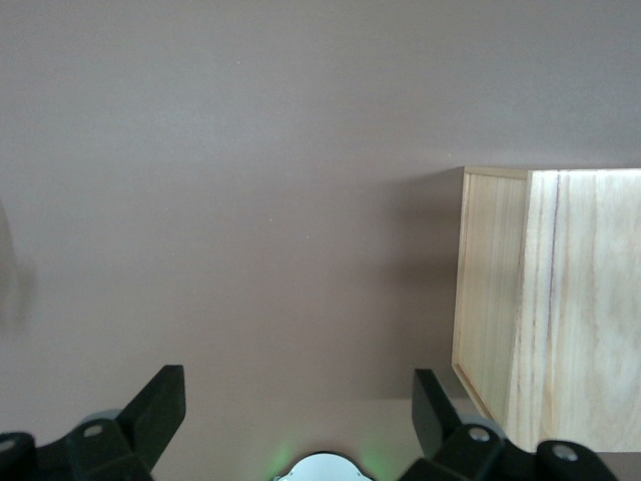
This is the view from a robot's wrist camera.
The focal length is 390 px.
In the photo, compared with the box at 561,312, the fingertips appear lower.
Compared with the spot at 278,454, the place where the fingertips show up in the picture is higher.
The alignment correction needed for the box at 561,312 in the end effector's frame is 27.9 centimetres right and 3.8 centimetres down.
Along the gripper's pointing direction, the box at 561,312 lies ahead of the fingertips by 27.0 centimetres.
